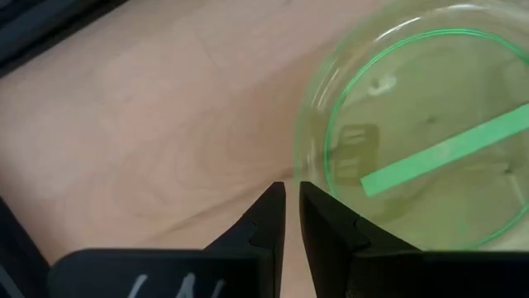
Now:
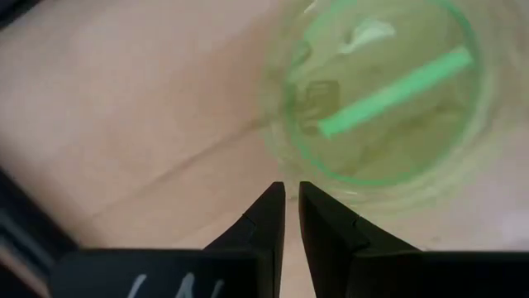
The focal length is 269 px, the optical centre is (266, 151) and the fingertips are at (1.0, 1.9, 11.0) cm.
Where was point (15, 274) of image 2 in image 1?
out of view
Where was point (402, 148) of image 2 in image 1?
[454, 205]
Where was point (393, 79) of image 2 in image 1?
[446, 130]
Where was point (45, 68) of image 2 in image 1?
[53, 103]
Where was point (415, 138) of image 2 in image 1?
[471, 199]
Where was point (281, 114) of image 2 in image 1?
[318, 163]
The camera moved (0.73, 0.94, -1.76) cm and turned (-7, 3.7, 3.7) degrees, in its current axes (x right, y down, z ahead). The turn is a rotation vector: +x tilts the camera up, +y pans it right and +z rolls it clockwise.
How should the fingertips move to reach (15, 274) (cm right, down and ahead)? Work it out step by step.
In image 1: out of view, so can't triangulate
Depth by eye ≈ 16.1 cm
Right of the camera ≈ -15.2 cm
Down from the camera ≈ 7.4 cm
Offset = (right, down, depth) - fingertips = (-15.2, 7.4, 16.1) - (1.0, 1.9, 11.0) = (-16.2, 5.5, 5.1) cm
Between the fingers? no
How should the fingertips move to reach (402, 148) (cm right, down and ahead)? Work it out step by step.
In image 1: (454, 205)
Lens distortion: small
With the camera's turn undone = (454, 205) rotated by (7, -3.7, -3.7) degrees = (429, 159)
Parallax in x = 429 - 402 = 27 px
Pixels from centre = 429 - 266 = 163 px
Depth = (focal length · move right - pixels from centre · move ahead) / parallax = (269 · 0.73 - 163 · (-1.76)) / 27 = (196.37 - (-286.88)) / 27 = 483.25 / 27 = 17.9 cm
Right of the camera ≈ 9.2 cm
Down from the camera ≈ -0.2 cm
Offset = (right, down, depth) - fingertips = (9.2, -0.2, 17.9) - (1.0, 1.9, 11.0) = (8.2, -2.1, 6.9) cm
Between the fingers? no
